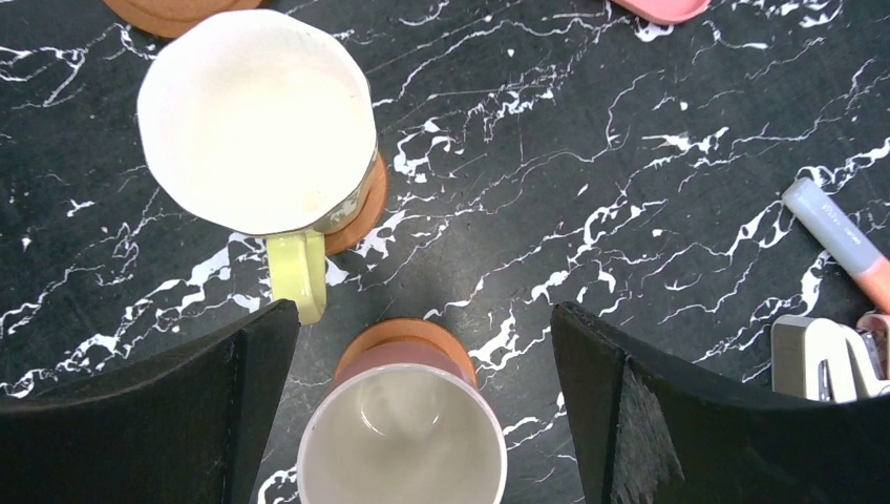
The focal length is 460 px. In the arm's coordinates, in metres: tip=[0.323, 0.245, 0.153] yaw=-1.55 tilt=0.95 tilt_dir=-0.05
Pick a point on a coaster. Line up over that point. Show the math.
Coaster: pixel (341, 240)
Where the gripper would land: (409, 300)
Error right in the picture ≈ -0.041 m
Error up in the picture ≈ 0.037 m
Picture right, in the arm's axes = (cos(yaw), sin(yaw)) = (cos(-1.55), sin(-1.55)) = (0.021, -1.000)
Picture up, in the arm's axes = (-sin(yaw), cos(yaw)) = (1.000, 0.021)
Move = error right * picture right + error up * picture up = -0.041 * (0.021, -1.000) + 0.037 * (1.000, 0.021) = (0.036, 0.042) m
Goal = tip + move = (0.323, 0.245) + (0.036, 0.042) = (0.359, 0.287) m
Length of the move = sqrt(0.036^2 + 0.042^2) = 0.055 m
Lined up before the move (within 0.02 m)? 0.055 >= 0.02, so no
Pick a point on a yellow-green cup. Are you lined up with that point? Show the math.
Yellow-green cup: pixel (257, 130)
Where the gripper would land: (409, 300)
Error right in the picture ≈ -0.061 m
Error up in the picture ≈ 0.067 m
Picture right, in the arm's axes = (cos(yaw), sin(yaw)) = (cos(-1.55), sin(-1.55)) = (0.021, -1.000)
Picture up, in the arm's axes = (-sin(yaw), cos(yaw)) = (1.000, 0.021)
Move = error right * picture right + error up * picture up = -0.061 * (0.021, -1.000) + 0.067 * (1.000, 0.021) = (0.066, 0.062) m
Goal = tip + move = (0.323, 0.245) + (0.066, 0.062) = (0.389, 0.307) m
Length of the move = sqrt(0.066^2 + 0.062^2) = 0.091 m
Lined up (within 0.02 m)? 0.091 >= 0.02, so no
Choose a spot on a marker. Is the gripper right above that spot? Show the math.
Marker: pixel (817, 212)
Where the gripper would land: (409, 300)
Error right in the picture ≈ 0.277 m
Error up in the picture ≈ 0.056 m
Picture right, in the arm's axes = (cos(yaw), sin(yaw)) = (cos(-1.55), sin(-1.55)) = (0.021, -1.000)
Picture up, in the arm's axes = (-sin(yaw), cos(yaw)) = (1.000, 0.021)
Move = error right * picture right + error up * picture up = 0.277 * (0.021, -1.000) + 0.056 * (1.000, 0.021) = (0.062, -0.276) m
Goal = tip + move = (0.323, 0.245) + (0.062, -0.276) = (0.385, -0.031) m
Length of the move = sqrt(0.062^2 + (-0.276)^2) = 0.283 m
Lined up (within 0.02 m)? 0.283 >= 0.02, so no
